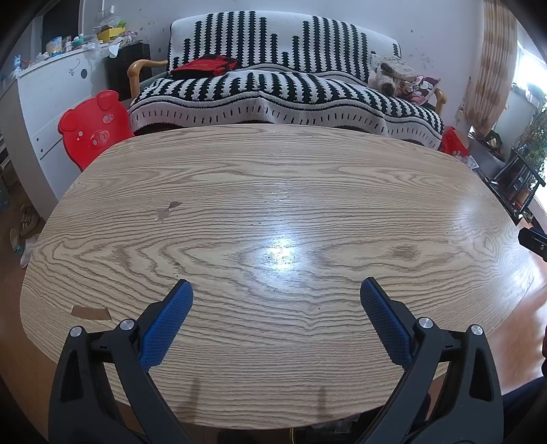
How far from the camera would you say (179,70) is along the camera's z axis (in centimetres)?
76.1

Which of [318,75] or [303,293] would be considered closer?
[303,293]

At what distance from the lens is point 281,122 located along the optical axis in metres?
0.80

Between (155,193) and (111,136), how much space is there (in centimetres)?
68.7

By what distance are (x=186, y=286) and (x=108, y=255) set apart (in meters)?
0.19

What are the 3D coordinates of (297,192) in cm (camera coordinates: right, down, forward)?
(3.3, -4.1, 29.6)

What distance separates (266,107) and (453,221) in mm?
742

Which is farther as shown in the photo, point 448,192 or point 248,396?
point 448,192

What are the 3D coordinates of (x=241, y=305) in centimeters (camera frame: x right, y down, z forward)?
(-3.1, 7.9, 18.2)

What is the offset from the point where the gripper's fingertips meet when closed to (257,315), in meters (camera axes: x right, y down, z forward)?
(-0.015, 0.051, 0.047)

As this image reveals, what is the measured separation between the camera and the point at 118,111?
2.023ft

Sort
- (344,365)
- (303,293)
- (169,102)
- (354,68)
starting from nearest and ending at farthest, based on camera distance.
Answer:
1. (344,365)
2. (303,293)
3. (169,102)
4. (354,68)

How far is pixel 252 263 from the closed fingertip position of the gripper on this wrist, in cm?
8.7

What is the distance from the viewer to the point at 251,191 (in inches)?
11.46

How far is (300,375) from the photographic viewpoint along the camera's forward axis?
5.55 inches

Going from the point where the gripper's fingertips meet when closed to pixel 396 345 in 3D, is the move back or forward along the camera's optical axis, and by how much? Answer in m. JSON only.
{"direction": "back", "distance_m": 0.067}

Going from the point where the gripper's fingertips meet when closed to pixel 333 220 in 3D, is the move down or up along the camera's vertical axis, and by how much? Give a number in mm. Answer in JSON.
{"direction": "up", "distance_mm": 36}

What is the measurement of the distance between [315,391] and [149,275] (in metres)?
0.20

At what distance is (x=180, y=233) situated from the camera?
0.766 ft

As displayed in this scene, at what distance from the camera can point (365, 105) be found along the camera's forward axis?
0.76 metres

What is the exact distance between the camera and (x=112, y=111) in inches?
23.55

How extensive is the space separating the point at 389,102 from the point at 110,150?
43.64 inches

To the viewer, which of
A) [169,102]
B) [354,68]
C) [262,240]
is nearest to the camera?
[262,240]

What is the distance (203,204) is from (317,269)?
0.17 meters

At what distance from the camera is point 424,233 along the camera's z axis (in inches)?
10.19

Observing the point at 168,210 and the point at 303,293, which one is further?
the point at 168,210

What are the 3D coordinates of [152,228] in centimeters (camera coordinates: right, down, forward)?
(-15.5, 0.9, 23.4)
